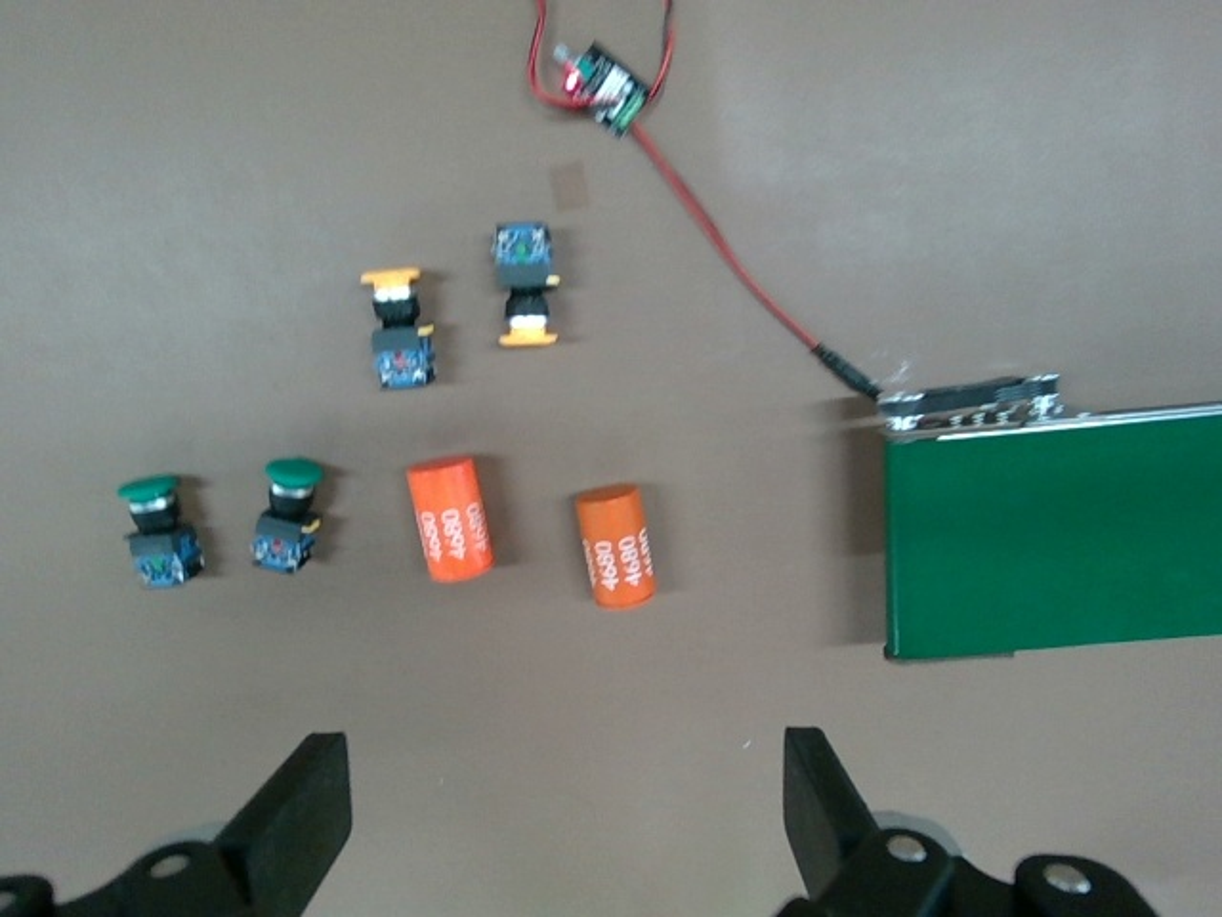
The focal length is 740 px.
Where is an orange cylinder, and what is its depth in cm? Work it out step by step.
Pixel: (443, 486)
Opposite edges: (438, 459), (464, 580)
Span in the image = √((464 - 438)² + (580 - 459)²) = 124 px
Real span ≈ 8.6 cm
Distance = focal length × real span / span in the image = 740 × 8.6 / 124 = 51.3 cm
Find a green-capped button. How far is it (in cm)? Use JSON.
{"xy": [291, 472], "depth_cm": 51.7}
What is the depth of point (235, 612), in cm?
57.2
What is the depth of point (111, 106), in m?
0.489
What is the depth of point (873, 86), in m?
0.471
